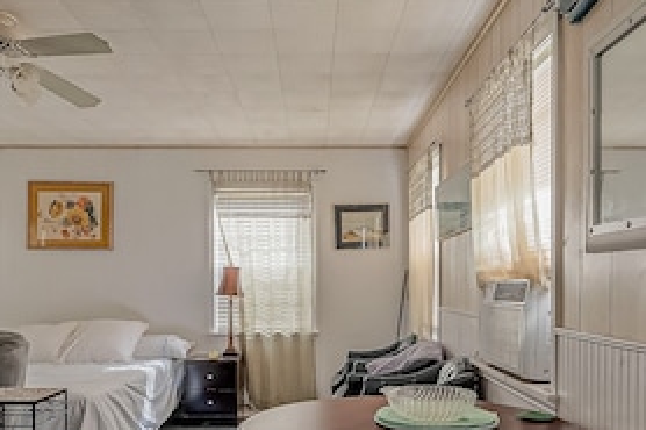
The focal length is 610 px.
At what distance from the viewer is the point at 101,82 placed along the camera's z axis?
3976 mm

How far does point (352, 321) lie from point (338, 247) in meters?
0.70

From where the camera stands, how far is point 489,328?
2.84 metres

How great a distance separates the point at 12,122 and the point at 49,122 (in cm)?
30

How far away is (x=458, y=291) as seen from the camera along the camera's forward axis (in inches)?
141

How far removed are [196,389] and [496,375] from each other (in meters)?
3.07

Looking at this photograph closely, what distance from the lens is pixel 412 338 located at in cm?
443

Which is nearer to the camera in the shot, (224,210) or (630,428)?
(630,428)

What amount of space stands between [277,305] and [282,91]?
80.5 inches

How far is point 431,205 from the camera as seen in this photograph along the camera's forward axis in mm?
4360

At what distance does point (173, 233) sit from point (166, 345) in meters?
1.08

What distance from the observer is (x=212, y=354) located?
204 inches

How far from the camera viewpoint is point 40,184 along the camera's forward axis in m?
5.59

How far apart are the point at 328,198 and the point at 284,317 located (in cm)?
116

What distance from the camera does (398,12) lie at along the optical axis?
9.99ft

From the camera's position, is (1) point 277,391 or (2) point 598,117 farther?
(1) point 277,391

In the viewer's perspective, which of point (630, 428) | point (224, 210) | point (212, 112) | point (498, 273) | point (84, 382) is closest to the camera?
point (630, 428)

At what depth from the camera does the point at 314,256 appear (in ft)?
17.9

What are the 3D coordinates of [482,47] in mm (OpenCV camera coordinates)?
(824, -844, 3286)

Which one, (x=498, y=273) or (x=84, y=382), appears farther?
(x=84, y=382)

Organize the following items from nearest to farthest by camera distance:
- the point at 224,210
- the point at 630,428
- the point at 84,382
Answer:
1. the point at 630,428
2. the point at 84,382
3. the point at 224,210

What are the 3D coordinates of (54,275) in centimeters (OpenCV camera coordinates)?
(-247, 58, 551)

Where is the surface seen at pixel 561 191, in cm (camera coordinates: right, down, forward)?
(83, -7, 216)
